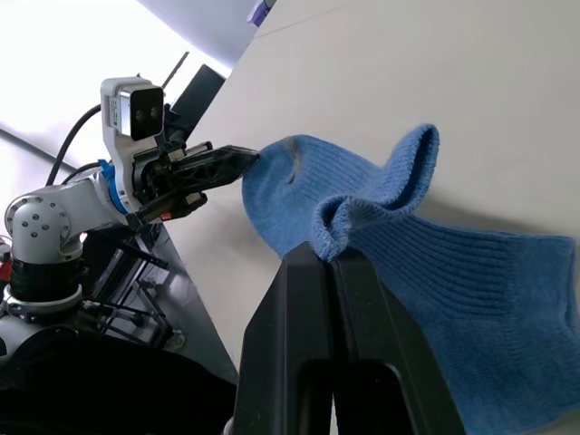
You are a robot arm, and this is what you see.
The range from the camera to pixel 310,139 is 23 cm.
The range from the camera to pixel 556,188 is 16 cm.
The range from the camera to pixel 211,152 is 28 cm.
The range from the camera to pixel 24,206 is 31 cm.
